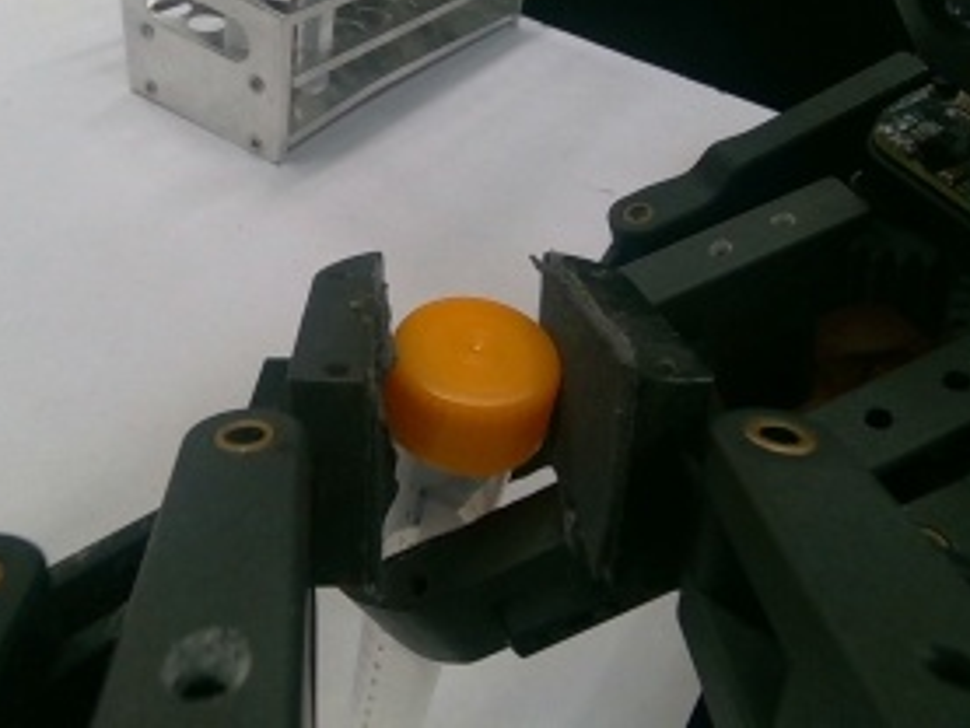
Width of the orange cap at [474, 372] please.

2.0 centimeters.

